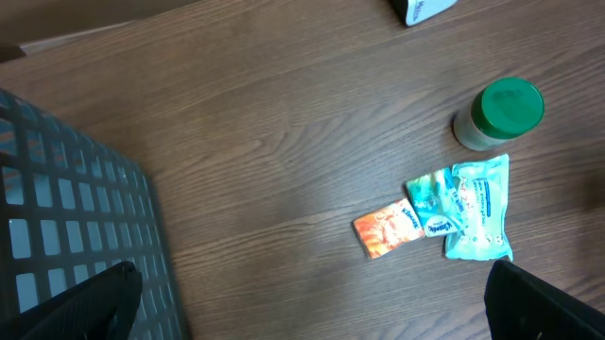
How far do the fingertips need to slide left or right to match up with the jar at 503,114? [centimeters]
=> For the jar at 503,114: 21.7 centimeters right.
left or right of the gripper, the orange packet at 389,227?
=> Easy: right.
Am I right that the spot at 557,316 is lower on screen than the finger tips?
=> Yes.
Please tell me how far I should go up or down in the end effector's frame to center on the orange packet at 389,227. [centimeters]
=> Move 15.4 centimeters down.
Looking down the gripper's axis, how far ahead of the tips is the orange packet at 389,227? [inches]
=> About 9.2 inches.
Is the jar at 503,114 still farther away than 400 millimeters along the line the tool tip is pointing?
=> no
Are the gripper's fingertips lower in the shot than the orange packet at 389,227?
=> Yes.
